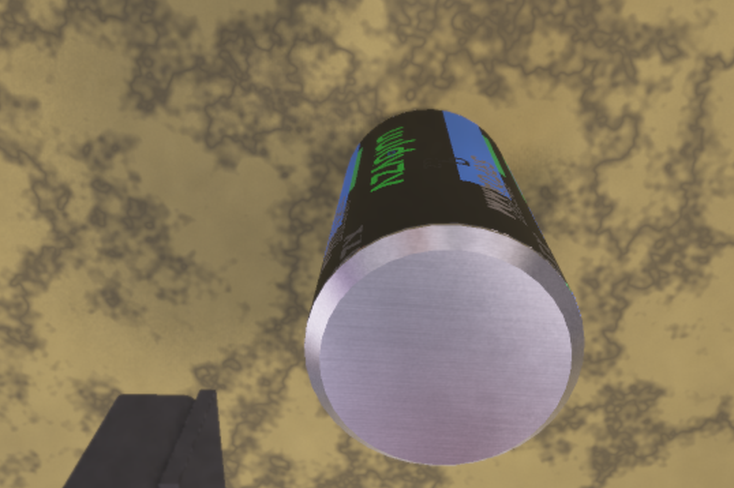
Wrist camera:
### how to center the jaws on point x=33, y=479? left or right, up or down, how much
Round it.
left 8 inches, down 7 inches

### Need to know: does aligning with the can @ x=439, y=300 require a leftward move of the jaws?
yes

